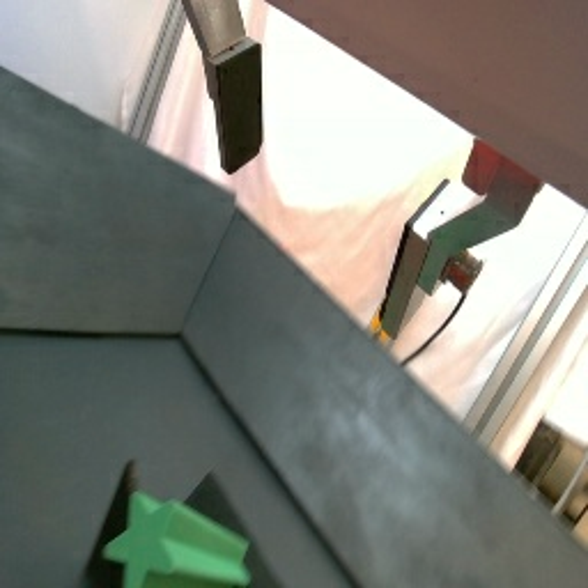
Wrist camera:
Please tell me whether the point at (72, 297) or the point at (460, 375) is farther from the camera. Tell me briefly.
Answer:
Probably the point at (460, 375).
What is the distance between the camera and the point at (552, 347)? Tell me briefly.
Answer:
Maybe 47.7 centimetres.
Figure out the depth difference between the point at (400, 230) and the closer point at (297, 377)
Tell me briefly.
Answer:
About 11.3 centimetres further away.
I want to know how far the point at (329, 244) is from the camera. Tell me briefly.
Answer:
I'd estimate 66.1 centimetres.
